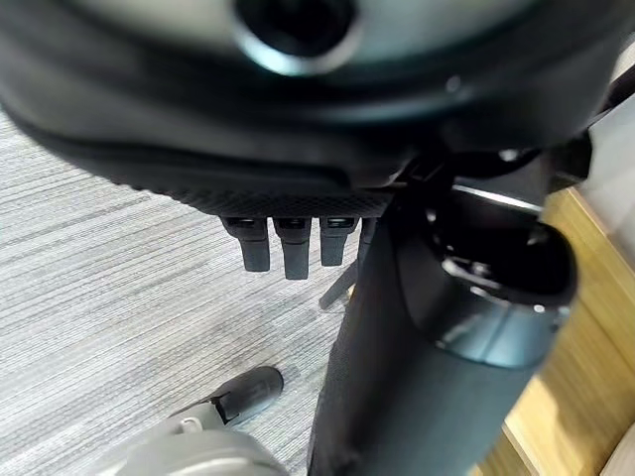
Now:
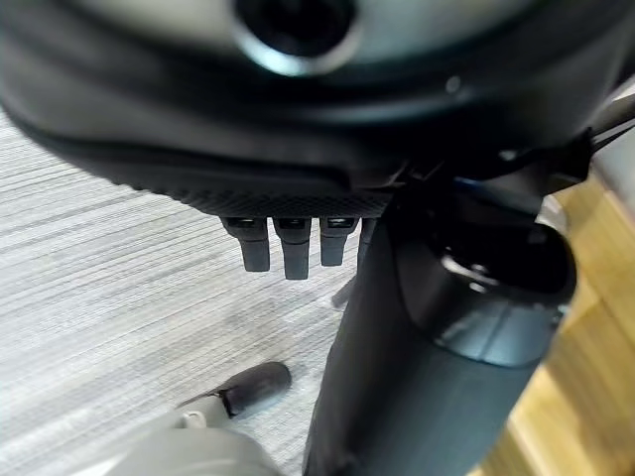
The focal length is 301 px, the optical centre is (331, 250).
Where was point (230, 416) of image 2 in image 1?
[224, 421]
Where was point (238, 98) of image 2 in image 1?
on the gripper
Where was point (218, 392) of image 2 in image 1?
[211, 399]
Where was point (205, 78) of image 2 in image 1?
on the gripper
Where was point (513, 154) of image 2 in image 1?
on the gripper
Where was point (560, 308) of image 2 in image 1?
on the gripper
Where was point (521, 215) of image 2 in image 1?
on the gripper
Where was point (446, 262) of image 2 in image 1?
on the gripper
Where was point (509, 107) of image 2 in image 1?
on the gripper
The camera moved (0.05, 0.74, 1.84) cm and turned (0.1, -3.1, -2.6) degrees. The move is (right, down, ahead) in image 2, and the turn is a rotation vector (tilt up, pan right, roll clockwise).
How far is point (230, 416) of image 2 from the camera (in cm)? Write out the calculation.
Match in image 1: (224, 421)
Lens distortion: small
Corrected for the turn = (224, 421) rotated by (-0.1, 3.1, 2.6) degrees = (234, 414)
Shift in x = 234 - 230 = 4 px, too small to triangulate
Depth ~ 48.3 cm
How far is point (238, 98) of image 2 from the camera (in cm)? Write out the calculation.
Match in image 1: it moves with the camera, so can't triangulate
Depth ~ 4.8 cm
